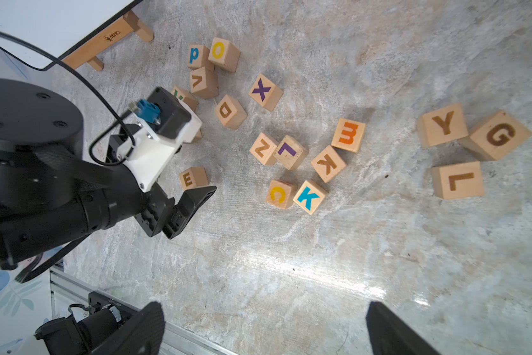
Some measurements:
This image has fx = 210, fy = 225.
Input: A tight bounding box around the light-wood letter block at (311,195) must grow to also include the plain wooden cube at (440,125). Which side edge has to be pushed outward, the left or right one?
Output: right
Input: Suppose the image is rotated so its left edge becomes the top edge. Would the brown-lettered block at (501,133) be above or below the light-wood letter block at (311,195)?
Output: below
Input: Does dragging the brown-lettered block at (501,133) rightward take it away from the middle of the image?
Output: yes
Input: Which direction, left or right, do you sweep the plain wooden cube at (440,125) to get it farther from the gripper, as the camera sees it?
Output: right
